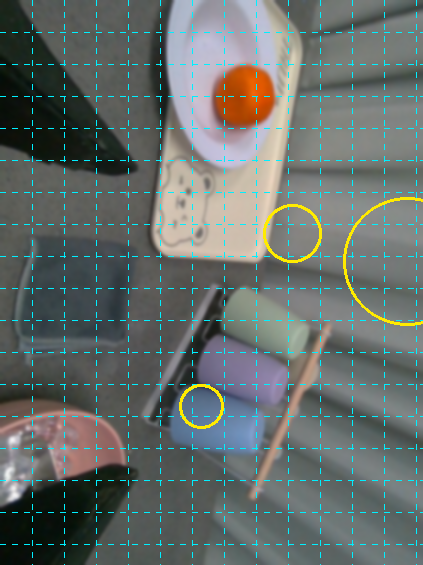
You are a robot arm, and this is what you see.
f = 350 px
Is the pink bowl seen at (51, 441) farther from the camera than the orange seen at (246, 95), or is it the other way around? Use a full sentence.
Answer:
As for the pink bowl seen at (51, 441) and the orange seen at (246, 95), the farther away is the orange.
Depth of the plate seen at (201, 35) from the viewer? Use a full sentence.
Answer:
The estimated depth of the plate seen at (201, 35) from the camera is 0.437 m.
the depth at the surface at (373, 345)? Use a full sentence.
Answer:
The depth at the surface at (373, 345) is 0.566 m.
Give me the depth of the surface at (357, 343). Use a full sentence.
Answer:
The depth at the surface at (357, 343) is 0.586 m.
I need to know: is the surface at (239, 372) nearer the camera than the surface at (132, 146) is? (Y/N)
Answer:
N
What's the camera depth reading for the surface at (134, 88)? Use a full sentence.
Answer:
Along the camera's viewing axis, the surface at (134, 88) is 0.385 m out.
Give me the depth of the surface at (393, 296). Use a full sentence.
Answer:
The distance from the camera to the surface at (393, 296) comes out to 0.571 m.
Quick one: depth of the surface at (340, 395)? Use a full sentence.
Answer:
The surface at (340, 395) sits 0.598 m from the camera.
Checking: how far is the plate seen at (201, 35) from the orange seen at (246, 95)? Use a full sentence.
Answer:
Between the plate seen at (201, 35) and the orange seen at (246, 95), the distance is 0.097 m.
